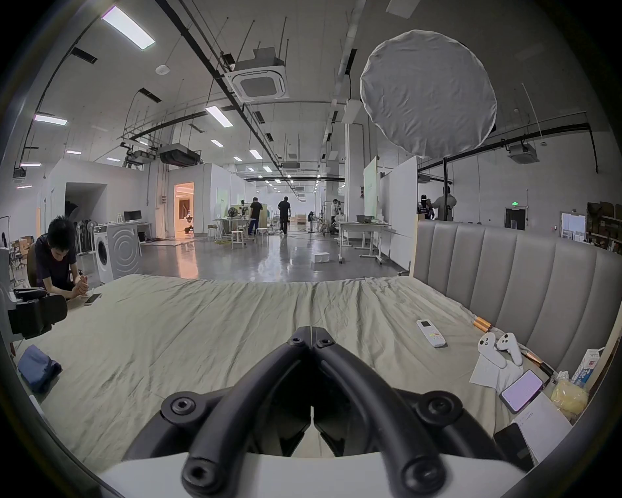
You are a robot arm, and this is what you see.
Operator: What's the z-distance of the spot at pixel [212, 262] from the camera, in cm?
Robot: 335.8 centimetres
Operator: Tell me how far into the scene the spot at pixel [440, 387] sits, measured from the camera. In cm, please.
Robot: 27.2 centimetres
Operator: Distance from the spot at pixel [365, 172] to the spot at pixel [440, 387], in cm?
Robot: 472.4 centimetres
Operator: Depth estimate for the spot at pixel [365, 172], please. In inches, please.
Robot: 169.0 inches
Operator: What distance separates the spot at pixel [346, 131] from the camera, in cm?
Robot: 557.8 centimetres
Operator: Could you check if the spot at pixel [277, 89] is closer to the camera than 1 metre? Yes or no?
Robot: No
